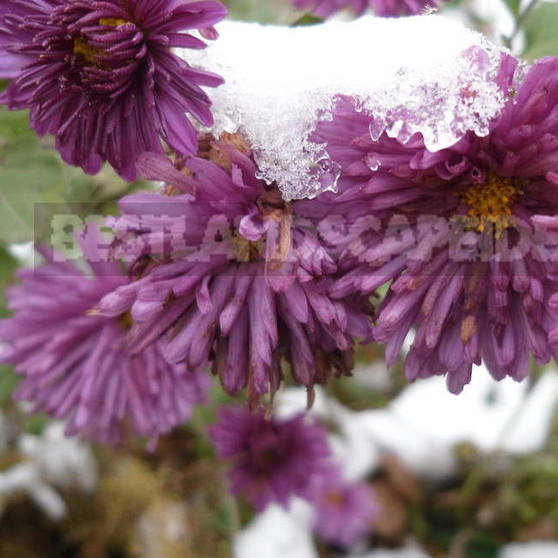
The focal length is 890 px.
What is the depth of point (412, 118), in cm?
14.1
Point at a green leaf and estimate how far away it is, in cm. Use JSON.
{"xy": [2, 192], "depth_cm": 19.9}
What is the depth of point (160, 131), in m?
0.149
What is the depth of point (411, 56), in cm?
15.2
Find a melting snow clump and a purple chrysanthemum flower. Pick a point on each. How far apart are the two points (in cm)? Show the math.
Melting snow clump: at (352, 68), depth ≈ 15.3 cm
Purple chrysanthemum flower: at (469, 219), depth ≈ 14.8 cm
Gap in the image plane ≈ 3.2 cm
Depth gap = 15.3 - 14.8 = 0.5 cm
Total distance = √(gap in the image plane² + depth gap²) = √(3.2² + 0.5²) = 3.2 cm
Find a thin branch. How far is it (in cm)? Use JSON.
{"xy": [525, 14], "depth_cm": 20.2}
